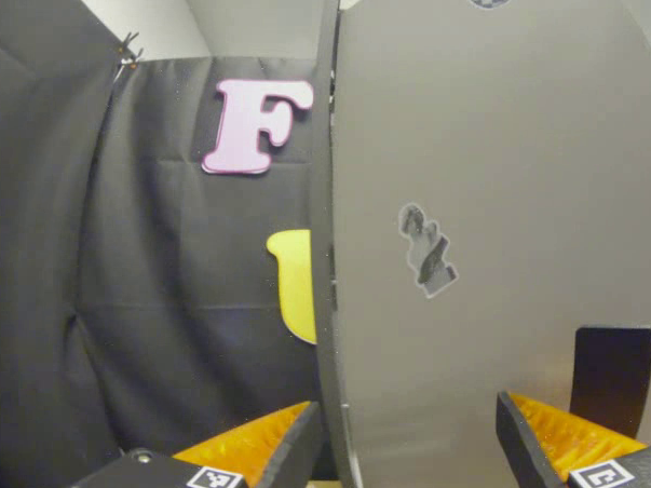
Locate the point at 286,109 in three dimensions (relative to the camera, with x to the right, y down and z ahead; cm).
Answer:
(-12.9, -43.9, 93.7)

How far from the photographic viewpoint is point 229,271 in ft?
2.669

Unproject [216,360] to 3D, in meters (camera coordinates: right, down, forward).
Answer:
(-0.270, 0.308, 0.755)

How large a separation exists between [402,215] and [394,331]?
97mm

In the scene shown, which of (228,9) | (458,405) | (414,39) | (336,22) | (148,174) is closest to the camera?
(458,405)

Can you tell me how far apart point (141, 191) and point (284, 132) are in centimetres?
43.2

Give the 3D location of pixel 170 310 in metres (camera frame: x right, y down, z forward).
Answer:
(-0.378, 0.178, 0.756)

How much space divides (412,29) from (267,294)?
0.708 m

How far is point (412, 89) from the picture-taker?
236 millimetres

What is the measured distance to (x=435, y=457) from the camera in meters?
0.209

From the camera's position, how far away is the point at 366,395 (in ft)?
0.868

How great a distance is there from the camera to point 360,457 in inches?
10.75

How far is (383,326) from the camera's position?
251 mm

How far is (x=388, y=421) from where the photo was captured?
246 mm

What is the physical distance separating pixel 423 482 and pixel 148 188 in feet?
2.893

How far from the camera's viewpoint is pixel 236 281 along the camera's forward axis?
81.2cm

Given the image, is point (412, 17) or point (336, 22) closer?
point (412, 17)

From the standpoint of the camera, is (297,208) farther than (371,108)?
Yes

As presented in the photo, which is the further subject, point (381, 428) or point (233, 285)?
point (233, 285)

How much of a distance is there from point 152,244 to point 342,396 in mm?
680

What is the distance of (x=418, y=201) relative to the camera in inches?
9.03

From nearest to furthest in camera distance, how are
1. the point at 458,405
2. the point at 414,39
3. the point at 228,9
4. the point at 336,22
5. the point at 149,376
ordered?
the point at 458,405 < the point at 414,39 < the point at 336,22 < the point at 149,376 < the point at 228,9

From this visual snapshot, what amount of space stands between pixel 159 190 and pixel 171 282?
0.262m
